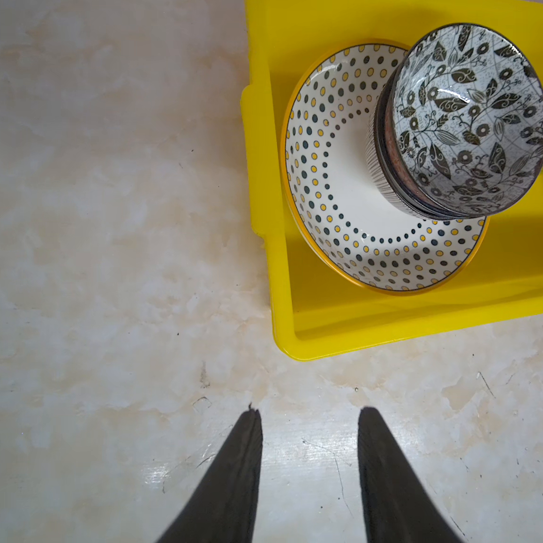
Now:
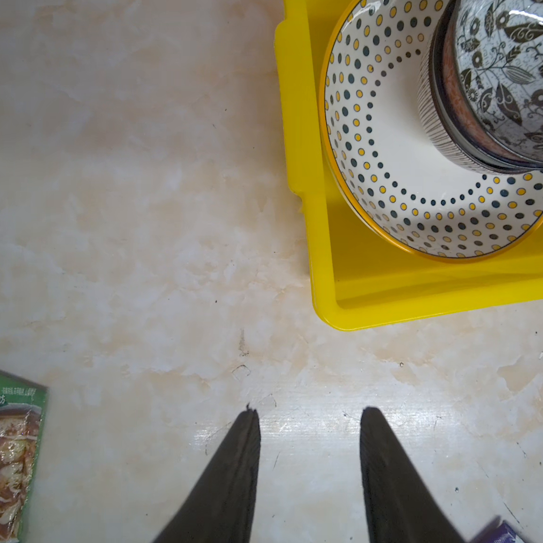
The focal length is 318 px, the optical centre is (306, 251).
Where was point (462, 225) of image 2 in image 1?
[406, 261]
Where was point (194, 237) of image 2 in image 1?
[158, 271]
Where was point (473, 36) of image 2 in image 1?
[410, 105]
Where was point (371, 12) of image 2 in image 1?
[326, 75]
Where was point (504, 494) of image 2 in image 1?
[450, 508]
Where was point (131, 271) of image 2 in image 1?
[90, 306]
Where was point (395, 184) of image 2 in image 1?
[348, 224]
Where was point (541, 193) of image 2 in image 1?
[470, 234]
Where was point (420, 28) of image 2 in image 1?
[368, 90]
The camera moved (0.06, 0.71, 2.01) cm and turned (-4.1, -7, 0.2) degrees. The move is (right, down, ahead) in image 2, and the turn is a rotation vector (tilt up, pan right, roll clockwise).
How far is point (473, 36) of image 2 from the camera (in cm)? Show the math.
Match in image 1: (410, 105)
Lens distortion: small, but non-square pixels can throw off triangulation
Estimated depth ≈ 20.3 cm
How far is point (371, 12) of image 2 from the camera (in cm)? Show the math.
Match in image 1: (326, 75)
Lens distortion: small, but non-square pixels can throw off triangulation
Estimated depth ≈ 22.9 cm
